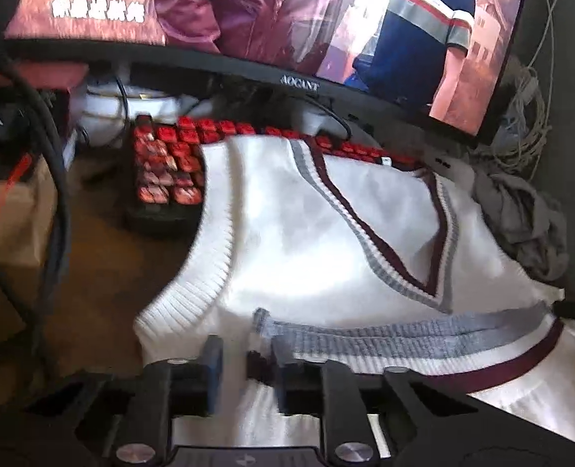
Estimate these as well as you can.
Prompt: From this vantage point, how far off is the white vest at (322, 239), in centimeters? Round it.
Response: about 25cm

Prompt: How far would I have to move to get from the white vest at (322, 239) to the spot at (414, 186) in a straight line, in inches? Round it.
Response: about 6in

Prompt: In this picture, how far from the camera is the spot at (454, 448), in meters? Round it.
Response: about 0.06m

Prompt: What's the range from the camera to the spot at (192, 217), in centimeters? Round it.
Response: about 23cm

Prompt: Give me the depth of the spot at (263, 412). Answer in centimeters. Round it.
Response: about 14cm

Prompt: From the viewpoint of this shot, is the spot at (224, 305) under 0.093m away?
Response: no

